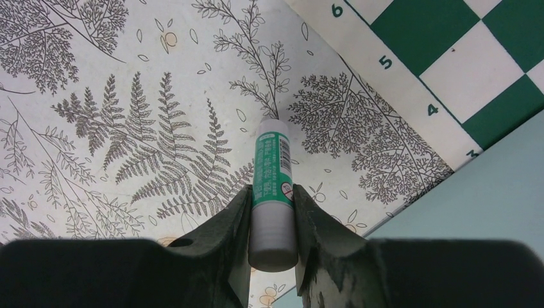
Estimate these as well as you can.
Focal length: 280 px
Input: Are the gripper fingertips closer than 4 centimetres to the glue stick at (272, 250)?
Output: No.
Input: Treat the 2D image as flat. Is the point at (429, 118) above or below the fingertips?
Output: Above.
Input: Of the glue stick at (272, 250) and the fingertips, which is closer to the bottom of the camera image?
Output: The glue stick at (272, 250).
